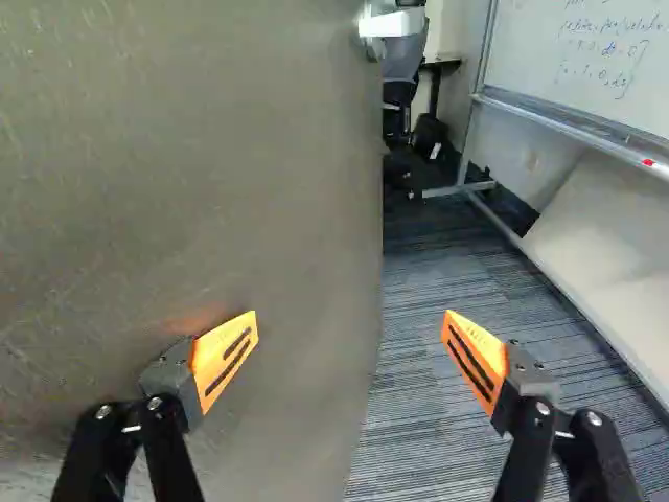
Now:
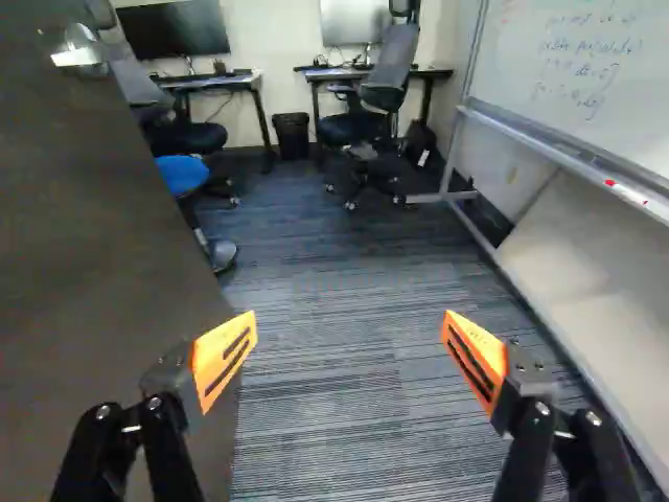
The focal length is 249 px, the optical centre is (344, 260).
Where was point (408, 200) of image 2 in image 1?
[424, 194]
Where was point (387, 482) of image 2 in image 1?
[432, 481]
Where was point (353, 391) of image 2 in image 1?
[389, 390]
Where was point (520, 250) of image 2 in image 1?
[547, 238]
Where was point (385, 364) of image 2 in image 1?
[417, 362]
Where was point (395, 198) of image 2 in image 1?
[410, 193]
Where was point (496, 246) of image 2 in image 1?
[521, 235]
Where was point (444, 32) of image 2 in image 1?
[450, 22]
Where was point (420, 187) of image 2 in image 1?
[435, 181]
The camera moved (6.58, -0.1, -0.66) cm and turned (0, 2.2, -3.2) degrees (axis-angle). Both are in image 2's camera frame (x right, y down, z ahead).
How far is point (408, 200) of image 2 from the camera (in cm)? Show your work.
Same point in image 1: (424, 194)
Lens distortion: small
Without the rotation = (424, 194) rotated by (0, -2.2, 3.2) degrees = (417, 199)
Shift in x = 417 - 408 = 9 px, too small to triangulate
Estimated depth: about 182.4 cm
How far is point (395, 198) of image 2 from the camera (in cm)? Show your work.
Same point in image 1: (410, 193)
Lens distortion: small
Without the rotation = (410, 193) rotated by (0, -2.2, 3.2) degrees = (403, 197)
Shift in x = 403 - 395 = 8 px, too small to triangulate
Estimated depth: about 190.6 cm
